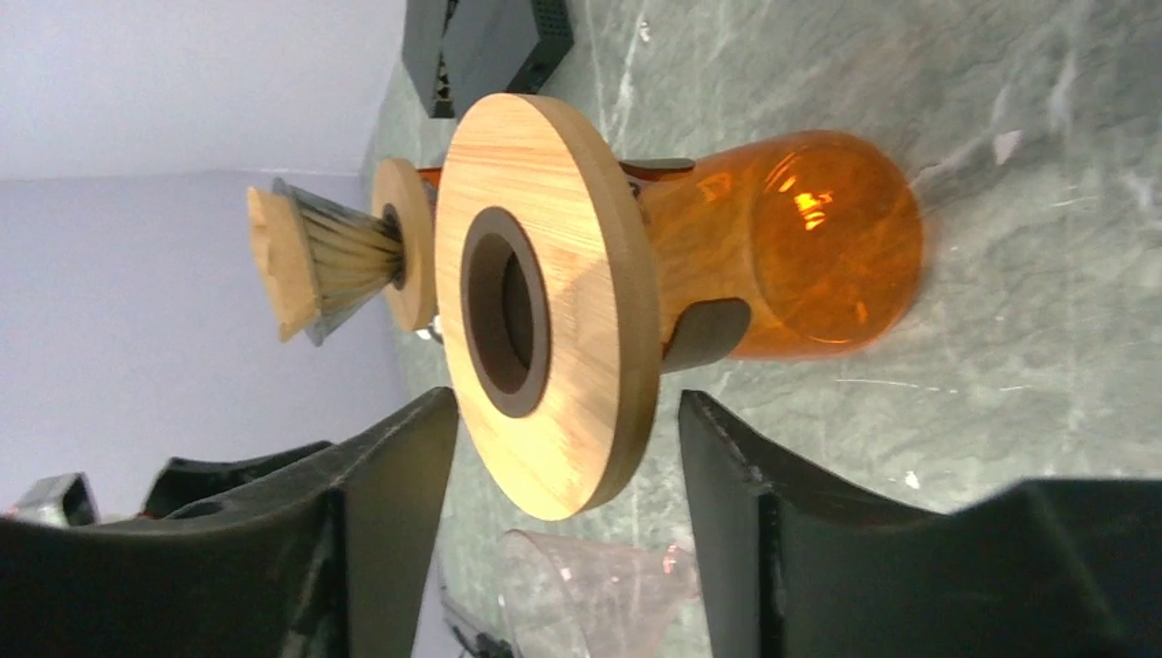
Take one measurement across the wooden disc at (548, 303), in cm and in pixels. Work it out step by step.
Physical span ≈ 10.3 cm
Endpoints: (522, 97), (576, 513)
Apparent span = √((576 - 522)² + (513 - 97)²) = 419 px
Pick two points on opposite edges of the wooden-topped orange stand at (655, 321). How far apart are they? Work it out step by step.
Physical span ≈ 15.3 cm
Endpoints: (437, 295), (859, 346)
Apparent span = √((859 - 437)² + (346 - 295)²) = 425 px
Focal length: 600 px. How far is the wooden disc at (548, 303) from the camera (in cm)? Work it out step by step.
Depth = focal length · physical span / apparent span = 600 · 10.3 / 419 = 14.7 cm
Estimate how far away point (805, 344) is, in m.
0.199
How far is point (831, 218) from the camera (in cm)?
18.4
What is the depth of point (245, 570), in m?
0.057
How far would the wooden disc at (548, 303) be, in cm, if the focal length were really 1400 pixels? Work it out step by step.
Depth = focal length · physical span / apparent span = 1400 · 10.3 / 419 = 34.4 cm
